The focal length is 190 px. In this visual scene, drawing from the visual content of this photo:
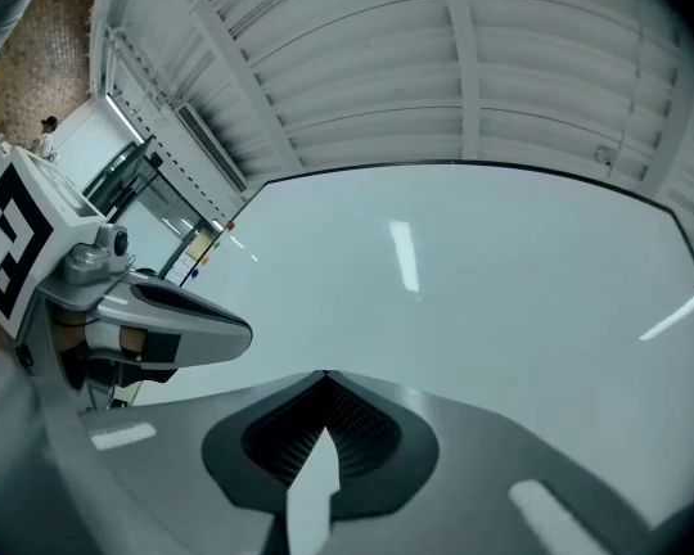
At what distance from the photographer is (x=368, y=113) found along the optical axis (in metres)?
1.235

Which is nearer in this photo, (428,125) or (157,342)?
(157,342)

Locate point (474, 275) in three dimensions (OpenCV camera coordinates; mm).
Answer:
(157, -3, 221)

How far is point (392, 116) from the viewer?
1190 millimetres

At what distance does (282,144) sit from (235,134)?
80.2 centimetres

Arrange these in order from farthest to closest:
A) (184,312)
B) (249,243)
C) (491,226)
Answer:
1. (249,243)
2. (491,226)
3. (184,312)

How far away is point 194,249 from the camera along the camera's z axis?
369.9 cm

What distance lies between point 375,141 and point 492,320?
1695 millimetres

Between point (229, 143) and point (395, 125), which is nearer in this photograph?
point (395, 125)

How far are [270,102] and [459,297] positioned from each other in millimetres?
2147

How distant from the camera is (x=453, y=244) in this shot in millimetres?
254

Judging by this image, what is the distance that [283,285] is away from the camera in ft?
1.048

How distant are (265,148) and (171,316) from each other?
8.133 ft

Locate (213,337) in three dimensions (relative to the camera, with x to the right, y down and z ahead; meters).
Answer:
(-0.083, 0.038, 0.103)

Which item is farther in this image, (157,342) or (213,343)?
(213,343)

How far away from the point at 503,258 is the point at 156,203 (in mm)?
5134

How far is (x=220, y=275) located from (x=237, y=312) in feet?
0.494

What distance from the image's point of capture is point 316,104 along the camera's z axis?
4.217 ft

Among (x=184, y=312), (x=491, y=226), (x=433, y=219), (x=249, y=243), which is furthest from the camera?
(x=249, y=243)

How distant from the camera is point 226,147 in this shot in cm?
203.2

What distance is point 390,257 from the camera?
27.8 cm

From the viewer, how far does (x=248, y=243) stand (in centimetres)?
44.1

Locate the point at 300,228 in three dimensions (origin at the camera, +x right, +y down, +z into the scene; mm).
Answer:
(-98, -105, 397)
